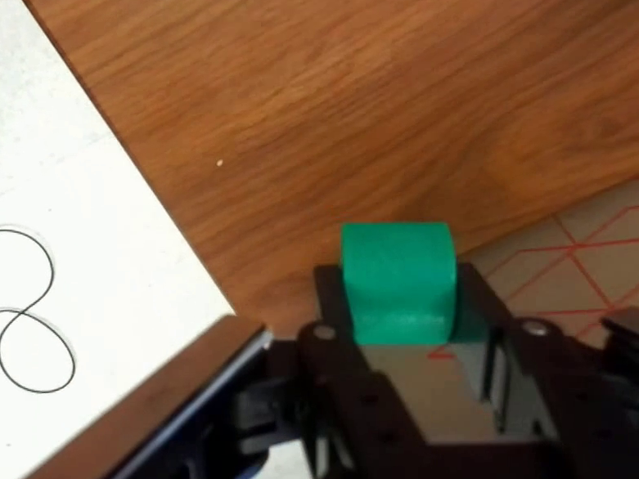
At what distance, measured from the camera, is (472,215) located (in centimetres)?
28.3

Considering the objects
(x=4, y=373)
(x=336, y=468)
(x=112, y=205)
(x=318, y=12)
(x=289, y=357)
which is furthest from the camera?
(x=4, y=373)

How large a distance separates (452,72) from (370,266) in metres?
0.13

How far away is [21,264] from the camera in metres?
1.10

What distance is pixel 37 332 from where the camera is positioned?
1169 mm

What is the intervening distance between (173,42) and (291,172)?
0.08 metres

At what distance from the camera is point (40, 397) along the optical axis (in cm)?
123.7

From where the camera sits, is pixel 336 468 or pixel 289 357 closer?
pixel 336 468

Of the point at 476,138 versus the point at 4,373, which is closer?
the point at 476,138

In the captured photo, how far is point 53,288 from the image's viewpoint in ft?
3.69

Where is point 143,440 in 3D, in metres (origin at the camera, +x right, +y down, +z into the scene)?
(-0.027, 0.031, 0.092)

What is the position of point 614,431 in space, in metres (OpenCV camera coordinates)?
(0.044, 0.029, 0.092)

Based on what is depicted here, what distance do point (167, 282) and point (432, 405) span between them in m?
0.94

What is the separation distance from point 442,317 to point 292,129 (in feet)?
0.44

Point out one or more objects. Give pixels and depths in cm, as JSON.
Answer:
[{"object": "green block", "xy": [400, 282], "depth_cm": 15.8}]

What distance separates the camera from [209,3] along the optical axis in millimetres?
245

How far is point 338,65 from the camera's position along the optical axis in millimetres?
256

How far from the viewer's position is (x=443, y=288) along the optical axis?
0.16m
